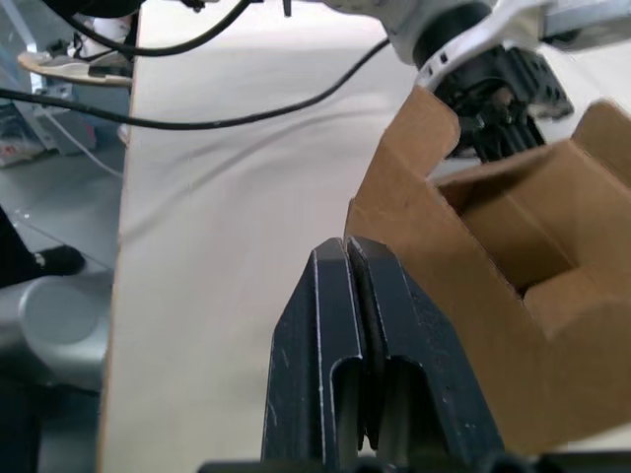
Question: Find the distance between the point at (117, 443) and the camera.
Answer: roughly 0.161 m

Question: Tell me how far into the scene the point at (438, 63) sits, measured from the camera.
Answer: roughly 0.192 m

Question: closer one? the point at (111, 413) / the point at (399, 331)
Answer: the point at (399, 331)

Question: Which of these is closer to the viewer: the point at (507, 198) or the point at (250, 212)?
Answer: the point at (507, 198)

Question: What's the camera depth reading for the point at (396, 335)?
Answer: roughly 0.062 m

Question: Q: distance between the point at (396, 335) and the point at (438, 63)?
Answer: roughly 0.172 m

